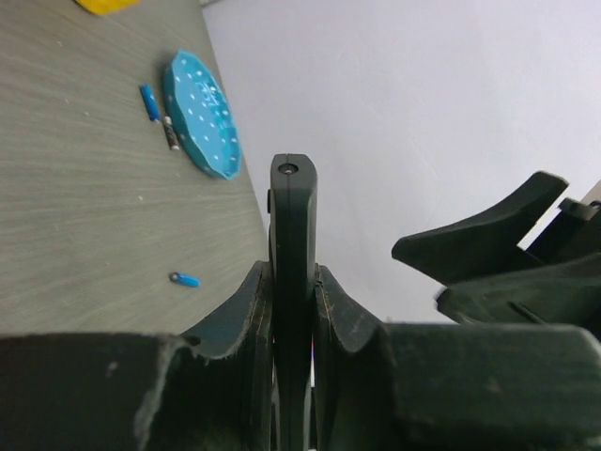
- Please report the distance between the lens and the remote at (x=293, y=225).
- 9.7 centimeters
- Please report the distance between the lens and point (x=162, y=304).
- 36.7 centimeters
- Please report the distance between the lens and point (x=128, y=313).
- 31.6 centimeters
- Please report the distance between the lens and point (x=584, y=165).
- 67.0 centimeters
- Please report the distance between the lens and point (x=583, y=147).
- 66.8 centimeters
